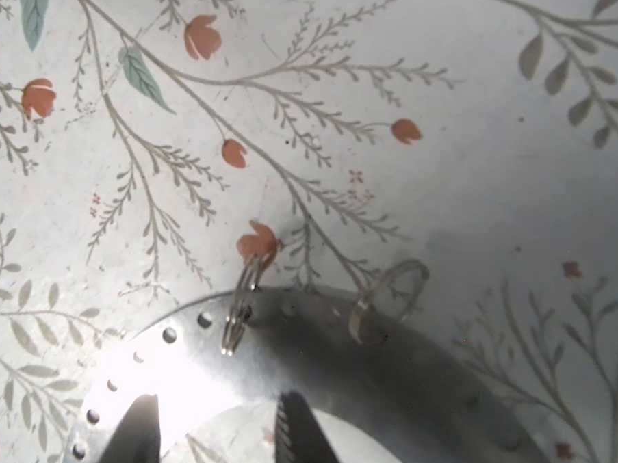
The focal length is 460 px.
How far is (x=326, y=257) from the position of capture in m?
0.126

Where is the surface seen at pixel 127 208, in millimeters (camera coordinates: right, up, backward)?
(-52, 6, -126)

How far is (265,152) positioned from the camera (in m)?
0.122

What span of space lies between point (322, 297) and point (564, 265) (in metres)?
0.057

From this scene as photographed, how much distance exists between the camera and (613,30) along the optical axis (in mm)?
116

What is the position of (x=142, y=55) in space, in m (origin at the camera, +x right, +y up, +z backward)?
(-0.047, 0.046, -0.119)

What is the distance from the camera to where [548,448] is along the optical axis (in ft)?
0.430

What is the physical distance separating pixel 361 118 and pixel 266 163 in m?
0.027

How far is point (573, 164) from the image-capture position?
0.121 metres

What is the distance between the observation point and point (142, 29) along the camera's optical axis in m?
0.118

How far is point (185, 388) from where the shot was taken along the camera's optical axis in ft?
0.434

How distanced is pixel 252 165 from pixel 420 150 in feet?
0.140

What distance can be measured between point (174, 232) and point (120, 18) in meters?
0.060

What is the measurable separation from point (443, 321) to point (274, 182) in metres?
0.053

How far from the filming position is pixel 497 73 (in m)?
0.118

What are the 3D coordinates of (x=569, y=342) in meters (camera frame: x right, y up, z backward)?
(0.059, -0.023, -0.127)

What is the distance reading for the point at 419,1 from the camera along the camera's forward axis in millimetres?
116

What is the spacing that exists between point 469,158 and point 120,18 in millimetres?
100
